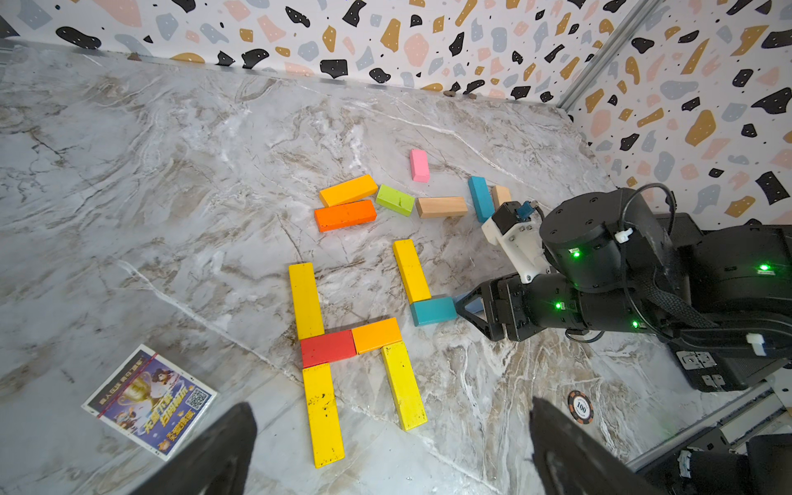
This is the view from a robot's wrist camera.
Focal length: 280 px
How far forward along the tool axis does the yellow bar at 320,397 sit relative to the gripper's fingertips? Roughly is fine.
About 14 centimetres

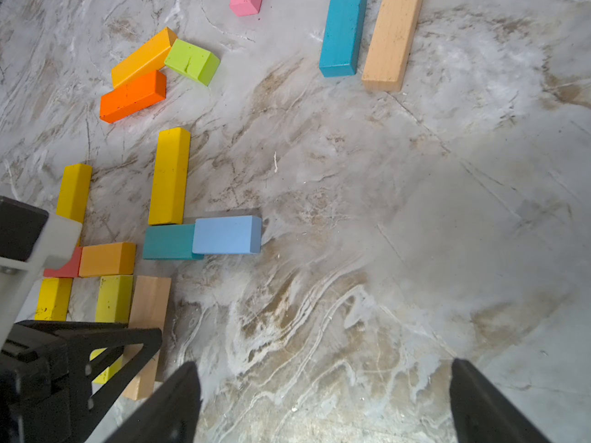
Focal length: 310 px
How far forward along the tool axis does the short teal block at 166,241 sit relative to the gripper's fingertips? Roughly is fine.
About 17 centimetres

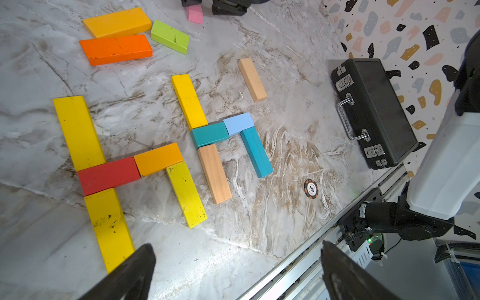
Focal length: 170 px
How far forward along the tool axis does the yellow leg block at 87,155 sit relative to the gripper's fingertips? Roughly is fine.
About 12 centimetres

